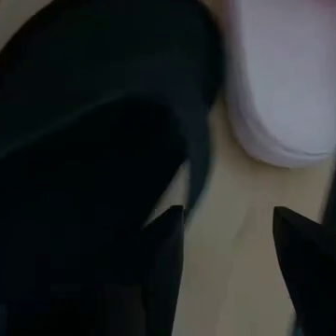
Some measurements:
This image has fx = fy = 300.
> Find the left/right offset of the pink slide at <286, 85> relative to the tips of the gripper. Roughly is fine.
Relative to the jaws, the side-to-side position of the pink slide at <286, 85> is 4 centimetres to the right.
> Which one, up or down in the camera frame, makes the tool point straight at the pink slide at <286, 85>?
For pointing at the pink slide at <286, 85>, the required shift in the wrist image is up.
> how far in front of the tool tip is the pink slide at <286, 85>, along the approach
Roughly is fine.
Looking down the gripper's axis, the fingertips are behind the pink slide at <286, 85> by 11 centimetres.
